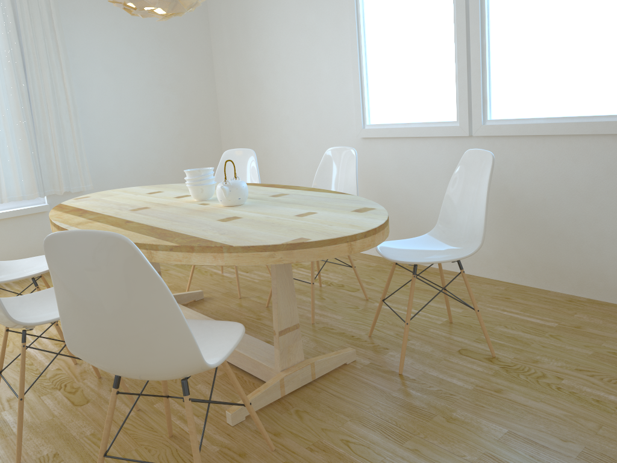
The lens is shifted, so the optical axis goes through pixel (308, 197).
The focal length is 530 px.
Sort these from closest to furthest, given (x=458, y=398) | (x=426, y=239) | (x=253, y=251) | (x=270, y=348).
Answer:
1. (x=253, y=251)
2. (x=458, y=398)
3. (x=270, y=348)
4. (x=426, y=239)

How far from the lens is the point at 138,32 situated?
4698mm

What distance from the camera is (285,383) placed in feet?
7.03

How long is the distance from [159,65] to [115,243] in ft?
12.9

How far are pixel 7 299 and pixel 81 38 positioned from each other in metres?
2.88

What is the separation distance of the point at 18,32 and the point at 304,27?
2.17 m

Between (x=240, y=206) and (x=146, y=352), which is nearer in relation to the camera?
(x=146, y=352)

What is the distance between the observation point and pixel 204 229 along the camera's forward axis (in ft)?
6.52

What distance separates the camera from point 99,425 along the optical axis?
206 cm

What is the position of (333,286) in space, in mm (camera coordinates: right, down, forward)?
(161, 569, 3444)

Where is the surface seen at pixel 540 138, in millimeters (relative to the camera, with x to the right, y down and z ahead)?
(1290, -331, 2969)

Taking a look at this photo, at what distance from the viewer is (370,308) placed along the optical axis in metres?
3.02

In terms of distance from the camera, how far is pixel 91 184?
443 centimetres

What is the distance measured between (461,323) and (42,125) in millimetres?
3416

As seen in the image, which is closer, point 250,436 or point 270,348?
point 250,436

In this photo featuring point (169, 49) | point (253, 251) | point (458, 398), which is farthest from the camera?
point (169, 49)

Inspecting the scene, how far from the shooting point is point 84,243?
1.27 metres

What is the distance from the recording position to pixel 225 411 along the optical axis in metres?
2.09

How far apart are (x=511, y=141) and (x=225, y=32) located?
9.82 feet

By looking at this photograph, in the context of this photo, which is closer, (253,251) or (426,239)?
(253,251)

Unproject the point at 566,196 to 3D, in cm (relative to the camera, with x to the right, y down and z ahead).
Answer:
(141, -1, 292)

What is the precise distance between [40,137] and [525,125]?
11.5ft

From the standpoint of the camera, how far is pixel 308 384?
2241 millimetres
